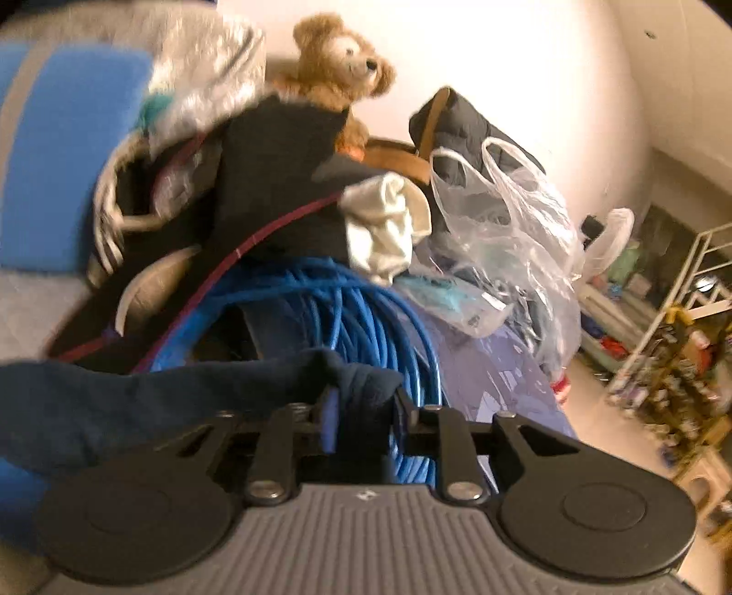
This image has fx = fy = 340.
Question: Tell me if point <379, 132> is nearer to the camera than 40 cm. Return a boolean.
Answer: False

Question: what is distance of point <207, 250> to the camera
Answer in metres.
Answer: Point <207, 250> sits about 0.281 m away.

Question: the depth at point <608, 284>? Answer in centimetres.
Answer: Around 276.3 cm.

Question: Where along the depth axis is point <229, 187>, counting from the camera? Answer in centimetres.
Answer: I'd say 30.9 cm.

